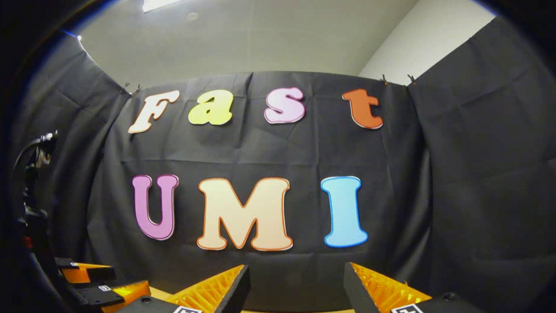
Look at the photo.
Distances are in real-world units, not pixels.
How far is pixel x=263, y=127 to pixel x=223, y=99? About 30.6cm.
Distance from pixel x=138, y=146 to pixel x=369, y=257? About 124.3cm, straight-line.
Compute the depth of pixel x=369, y=257 in camera coordinates. 58.7cm.
Along the viewing direction, how far away is pixel x=138, y=146? Close to 81.7cm.
Give the depth of pixel x=158, y=122 relative to the camera. Its depth is about 88.3cm.
Pixel x=325, y=53 closer than 100cm to the lens? Write 1 for yes and 0 for no. 0
I'd like the distance from the camera to pixel x=223, y=99. It's roughly 94.2cm from the lens.
